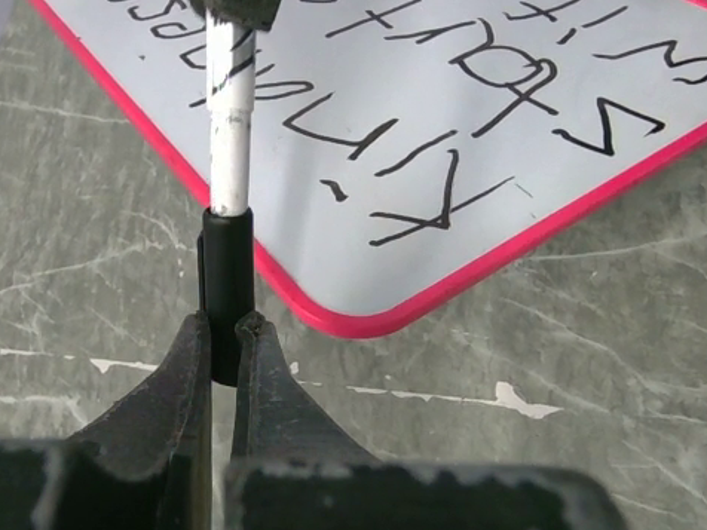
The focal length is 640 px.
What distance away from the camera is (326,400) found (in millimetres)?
381

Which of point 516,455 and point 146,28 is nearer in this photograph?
point 146,28

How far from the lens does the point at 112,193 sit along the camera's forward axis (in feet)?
1.694

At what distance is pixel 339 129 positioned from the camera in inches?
10.45

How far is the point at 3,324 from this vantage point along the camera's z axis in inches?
20.44

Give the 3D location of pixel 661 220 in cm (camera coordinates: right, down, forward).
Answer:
(15.3, -2.3, 34.4)

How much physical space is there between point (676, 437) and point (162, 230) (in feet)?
1.155

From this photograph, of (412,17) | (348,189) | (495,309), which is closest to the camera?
(348,189)

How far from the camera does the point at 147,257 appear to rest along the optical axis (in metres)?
0.476

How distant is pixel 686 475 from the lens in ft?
0.998

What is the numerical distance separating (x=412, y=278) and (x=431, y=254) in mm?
13

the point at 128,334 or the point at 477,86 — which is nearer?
the point at 477,86

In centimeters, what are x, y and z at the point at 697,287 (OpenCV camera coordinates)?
(16.1, 1.0, 32.8)

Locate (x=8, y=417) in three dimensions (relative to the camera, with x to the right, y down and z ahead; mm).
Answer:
(-276, 123, 481)

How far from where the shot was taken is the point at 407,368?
369 millimetres

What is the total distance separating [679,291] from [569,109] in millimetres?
112

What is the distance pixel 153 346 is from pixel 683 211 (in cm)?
33.4

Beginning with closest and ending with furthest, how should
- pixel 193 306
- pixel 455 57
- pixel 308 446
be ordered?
pixel 308 446, pixel 455 57, pixel 193 306

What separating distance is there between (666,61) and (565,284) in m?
0.115

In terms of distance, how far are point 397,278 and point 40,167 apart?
48.0cm

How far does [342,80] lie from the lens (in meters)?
0.289

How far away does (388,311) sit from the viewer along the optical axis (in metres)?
0.207

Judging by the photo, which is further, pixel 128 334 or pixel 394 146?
pixel 128 334
